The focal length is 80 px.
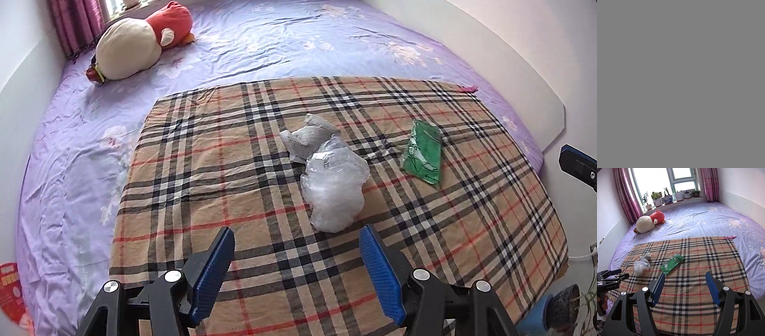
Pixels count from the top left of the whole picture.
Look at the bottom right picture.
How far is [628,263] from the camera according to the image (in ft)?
1.164

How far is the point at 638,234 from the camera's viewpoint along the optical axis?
114.9 cm

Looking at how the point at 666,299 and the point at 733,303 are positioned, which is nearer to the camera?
the point at 733,303

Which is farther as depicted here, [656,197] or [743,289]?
[656,197]

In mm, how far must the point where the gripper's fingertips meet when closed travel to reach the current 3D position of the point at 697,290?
100

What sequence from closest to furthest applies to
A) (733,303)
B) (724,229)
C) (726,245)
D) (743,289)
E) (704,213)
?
1. (733,303)
2. (743,289)
3. (726,245)
4. (724,229)
5. (704,213)

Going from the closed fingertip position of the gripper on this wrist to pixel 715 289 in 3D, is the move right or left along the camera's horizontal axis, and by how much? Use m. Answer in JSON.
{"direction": "right", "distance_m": 0.030}

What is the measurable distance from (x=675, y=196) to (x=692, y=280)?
1782 mm

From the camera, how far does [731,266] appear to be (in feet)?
0.709

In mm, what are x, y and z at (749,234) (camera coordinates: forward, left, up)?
(617, -754, 201)

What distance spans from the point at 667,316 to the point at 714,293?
0.526 feet

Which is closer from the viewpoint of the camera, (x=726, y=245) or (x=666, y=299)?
(x=666, y=299)

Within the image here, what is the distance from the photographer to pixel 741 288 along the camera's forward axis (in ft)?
0.510

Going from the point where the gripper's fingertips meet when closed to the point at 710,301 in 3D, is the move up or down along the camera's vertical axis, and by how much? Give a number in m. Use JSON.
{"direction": "down", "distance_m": 0.087}

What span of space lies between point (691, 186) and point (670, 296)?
2.083m

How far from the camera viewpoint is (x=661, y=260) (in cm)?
31.1

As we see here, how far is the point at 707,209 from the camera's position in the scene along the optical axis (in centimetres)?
124.5

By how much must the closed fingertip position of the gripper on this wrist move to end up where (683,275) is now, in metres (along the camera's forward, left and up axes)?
(0.111, 0.003, -0.036)

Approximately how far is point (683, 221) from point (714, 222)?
0.429m

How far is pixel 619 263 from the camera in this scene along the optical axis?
0.730 meters

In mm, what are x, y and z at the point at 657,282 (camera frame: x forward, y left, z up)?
(93, 30, -39)

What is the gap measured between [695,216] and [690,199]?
2.417 feet

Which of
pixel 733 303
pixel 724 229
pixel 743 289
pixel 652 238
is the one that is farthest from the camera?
pixel 652 238

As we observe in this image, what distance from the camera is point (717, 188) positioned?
1195 millimetres

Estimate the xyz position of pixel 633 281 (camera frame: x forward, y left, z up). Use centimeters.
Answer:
(26.1, 19.1, -11.6)

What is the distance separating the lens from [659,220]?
1.137 metres

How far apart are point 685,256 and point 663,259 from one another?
89mm
